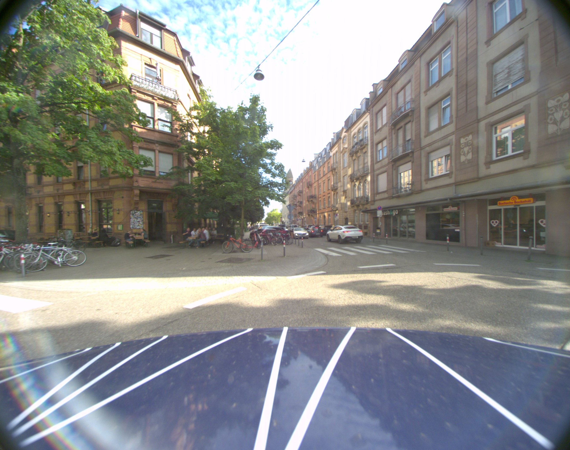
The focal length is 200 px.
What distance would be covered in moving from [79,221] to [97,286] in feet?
53.3

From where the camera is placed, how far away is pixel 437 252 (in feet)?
37.5

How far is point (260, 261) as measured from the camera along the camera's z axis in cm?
941

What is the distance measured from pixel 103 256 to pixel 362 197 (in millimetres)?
25398

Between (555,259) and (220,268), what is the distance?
557 inches

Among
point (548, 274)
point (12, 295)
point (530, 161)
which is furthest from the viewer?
point (530, 161)

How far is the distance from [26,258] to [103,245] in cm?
844

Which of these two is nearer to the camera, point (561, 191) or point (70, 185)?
point (561, 191)

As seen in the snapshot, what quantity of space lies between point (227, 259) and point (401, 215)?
54.3 ft

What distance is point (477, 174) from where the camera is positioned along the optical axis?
39.6 feet

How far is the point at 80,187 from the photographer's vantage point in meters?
16.5

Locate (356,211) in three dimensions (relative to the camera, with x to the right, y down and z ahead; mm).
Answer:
(9932, -2149, 28191)

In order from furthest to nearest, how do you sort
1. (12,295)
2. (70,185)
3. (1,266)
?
(70,185)
(1,266)
(12,295)

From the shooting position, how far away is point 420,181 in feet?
53.8

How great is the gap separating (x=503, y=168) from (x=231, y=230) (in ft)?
63.5

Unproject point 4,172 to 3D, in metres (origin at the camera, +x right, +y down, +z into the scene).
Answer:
(-15.32, -2.96, 10.90)

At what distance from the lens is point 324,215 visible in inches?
1651

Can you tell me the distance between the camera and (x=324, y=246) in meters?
16.6

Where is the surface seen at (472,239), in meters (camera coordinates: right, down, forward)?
(11.54, 0.76, 12.39)

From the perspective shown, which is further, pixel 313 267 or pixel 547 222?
pixel 547 222

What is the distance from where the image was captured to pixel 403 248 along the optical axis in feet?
44.8

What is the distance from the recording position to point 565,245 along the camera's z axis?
8604 mm
